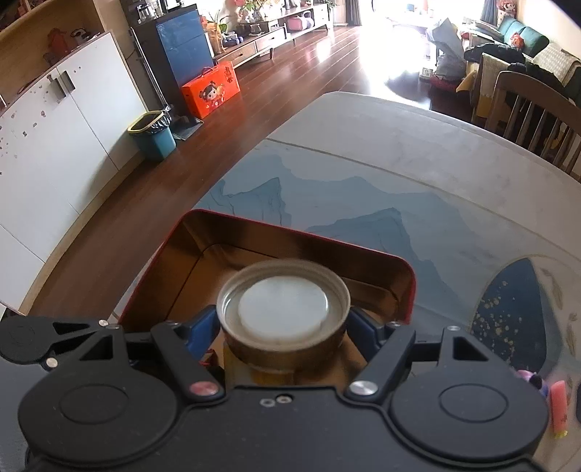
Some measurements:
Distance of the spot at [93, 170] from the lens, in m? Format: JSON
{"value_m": 1.36}

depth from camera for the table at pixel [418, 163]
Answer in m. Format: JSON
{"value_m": 0.29}

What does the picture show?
A black gripper holds a container with a round, pale lid over a brown box on a table, with a living space in the background.

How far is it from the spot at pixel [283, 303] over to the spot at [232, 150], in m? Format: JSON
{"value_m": 1.60}

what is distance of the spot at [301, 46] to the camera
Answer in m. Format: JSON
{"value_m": 2.66}

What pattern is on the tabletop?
The light tabletop has blue-grey, mountain-like shapes on it.

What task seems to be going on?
The gripper seems to be picking up or placing a round-lidded container in a brown box.

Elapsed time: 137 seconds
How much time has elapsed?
137 seconds have elapsed.

